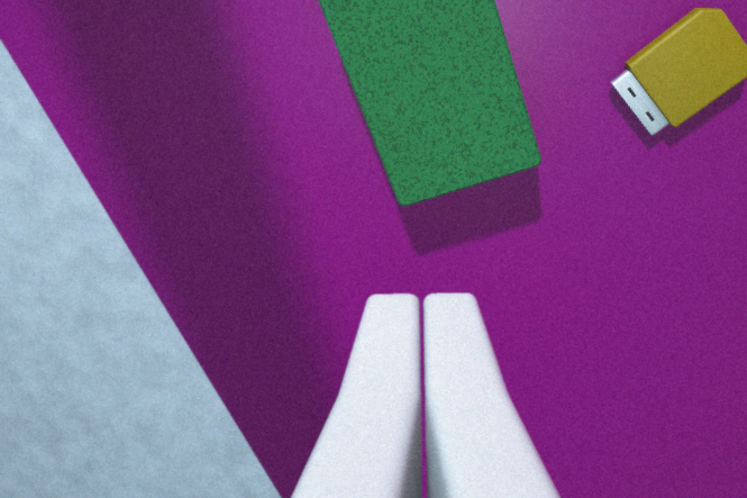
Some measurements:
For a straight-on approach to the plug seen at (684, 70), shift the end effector 11 cm to the right and 1 cm up.
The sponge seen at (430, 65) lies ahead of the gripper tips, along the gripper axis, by 16 cm.
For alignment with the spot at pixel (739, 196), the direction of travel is right.
